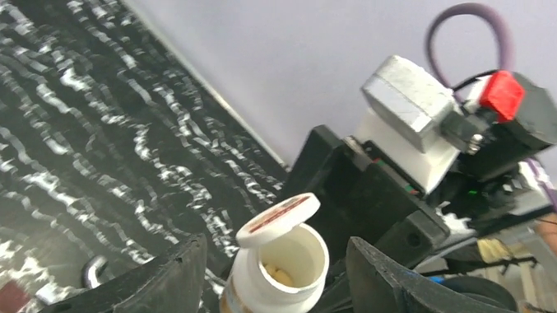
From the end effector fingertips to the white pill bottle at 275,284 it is 1.0in.
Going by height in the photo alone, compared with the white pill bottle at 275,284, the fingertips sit higher.
